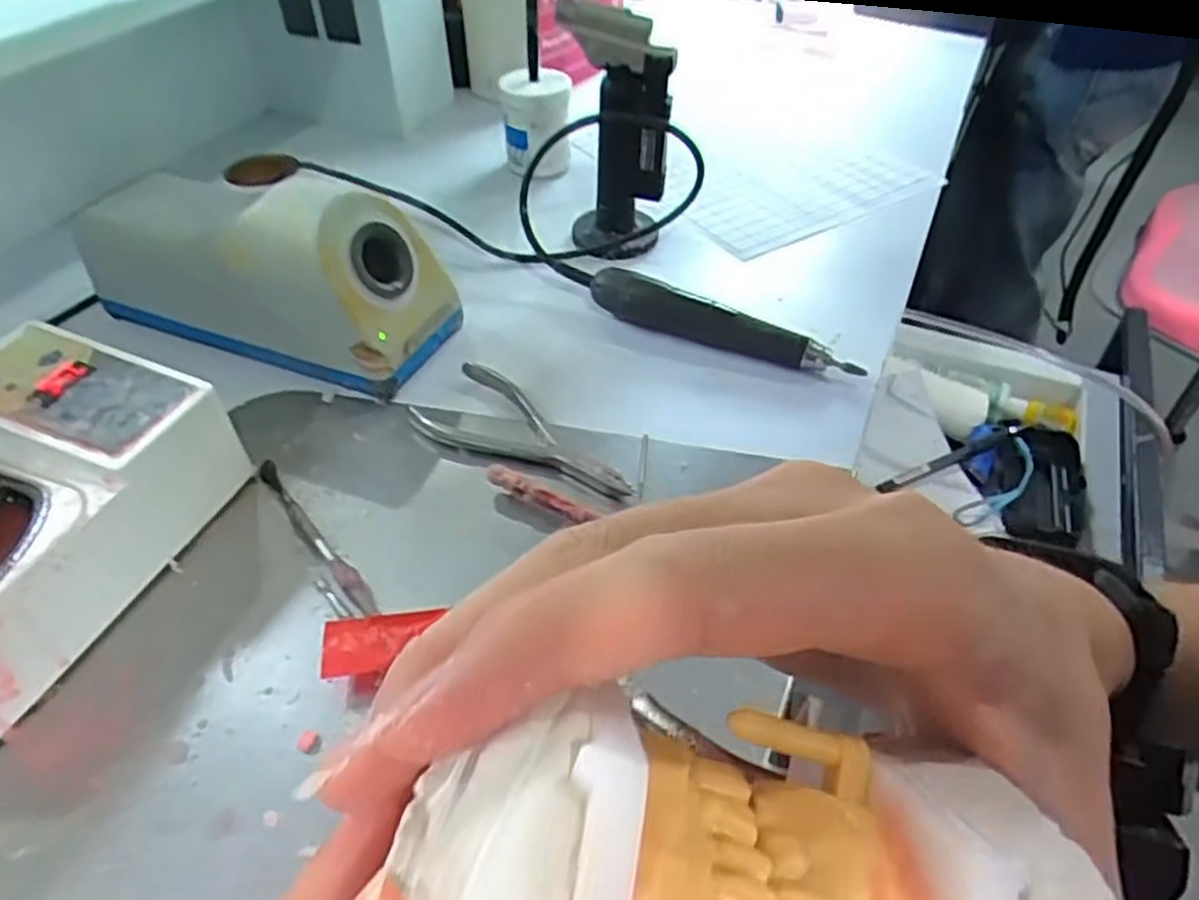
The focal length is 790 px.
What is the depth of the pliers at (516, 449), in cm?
41.5
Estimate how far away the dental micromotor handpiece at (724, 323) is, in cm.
46.7
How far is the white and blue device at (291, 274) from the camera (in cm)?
45.5
